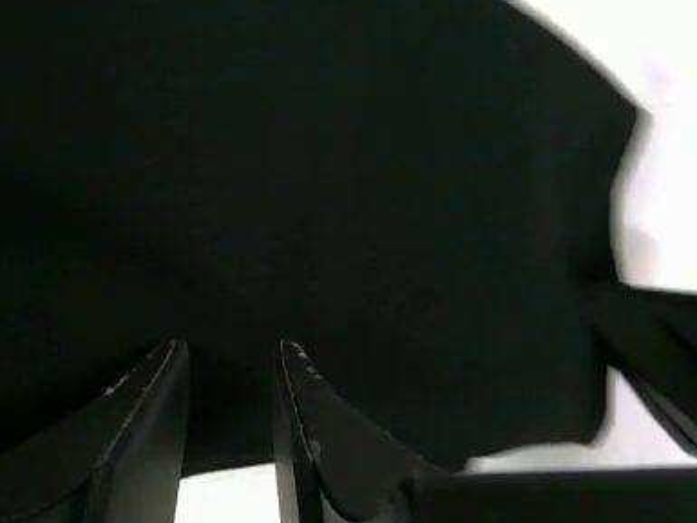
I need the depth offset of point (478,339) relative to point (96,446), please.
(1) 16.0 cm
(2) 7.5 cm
1
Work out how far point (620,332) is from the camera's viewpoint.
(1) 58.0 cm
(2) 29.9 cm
2
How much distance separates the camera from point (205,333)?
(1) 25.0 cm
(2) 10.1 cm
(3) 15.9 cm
3
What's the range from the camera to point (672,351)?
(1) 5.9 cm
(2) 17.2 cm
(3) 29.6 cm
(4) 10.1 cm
3
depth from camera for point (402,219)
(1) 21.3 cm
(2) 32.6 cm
1
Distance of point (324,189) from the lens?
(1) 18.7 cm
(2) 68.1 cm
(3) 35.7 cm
1
